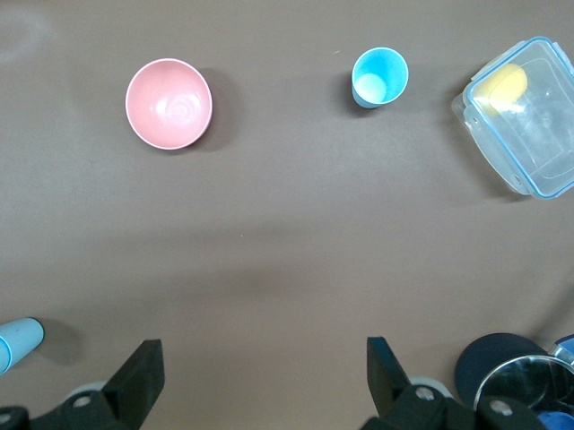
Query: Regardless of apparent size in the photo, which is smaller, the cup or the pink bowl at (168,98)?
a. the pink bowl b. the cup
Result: b
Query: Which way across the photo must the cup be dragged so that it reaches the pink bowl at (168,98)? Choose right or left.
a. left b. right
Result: a
